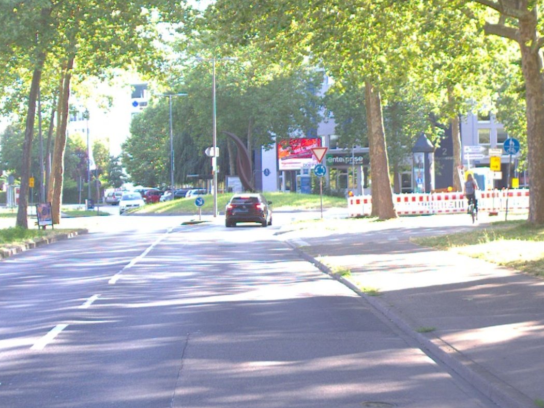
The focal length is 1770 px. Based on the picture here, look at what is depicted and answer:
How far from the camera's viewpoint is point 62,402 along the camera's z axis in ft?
41.2

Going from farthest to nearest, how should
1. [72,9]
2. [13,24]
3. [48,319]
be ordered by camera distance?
[72,9]
[13,24]
[48,319]

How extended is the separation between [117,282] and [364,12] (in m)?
14.7

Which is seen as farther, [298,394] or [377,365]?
[377,365]

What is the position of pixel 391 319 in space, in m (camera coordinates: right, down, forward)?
(1.39, 1.34, 20.74)

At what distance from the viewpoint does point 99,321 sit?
802 inches

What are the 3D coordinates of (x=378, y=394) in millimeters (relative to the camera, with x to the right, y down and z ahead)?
(802, 1426, 13392)

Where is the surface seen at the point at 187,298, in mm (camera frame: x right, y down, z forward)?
(-1191, 1325, 25003)

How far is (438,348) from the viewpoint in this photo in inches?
688

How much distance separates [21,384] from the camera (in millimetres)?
13608

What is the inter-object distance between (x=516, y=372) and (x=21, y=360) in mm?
4382

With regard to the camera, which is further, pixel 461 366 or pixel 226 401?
pixel 461 366

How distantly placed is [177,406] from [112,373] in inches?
98.5

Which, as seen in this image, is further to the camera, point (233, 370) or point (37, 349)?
point (37, 349)

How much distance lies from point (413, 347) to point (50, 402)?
5552mm

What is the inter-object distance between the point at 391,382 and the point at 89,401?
2877mm

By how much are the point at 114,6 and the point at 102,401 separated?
51273 millimetres

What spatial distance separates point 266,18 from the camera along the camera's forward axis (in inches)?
1820

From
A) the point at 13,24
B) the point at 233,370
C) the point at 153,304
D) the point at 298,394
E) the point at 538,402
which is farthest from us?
the point at 13,24

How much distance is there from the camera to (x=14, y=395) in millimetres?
12742

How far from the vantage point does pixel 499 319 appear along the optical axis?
64.7ft

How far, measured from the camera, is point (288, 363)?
15816mm

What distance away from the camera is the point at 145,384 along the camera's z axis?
45.2 feet
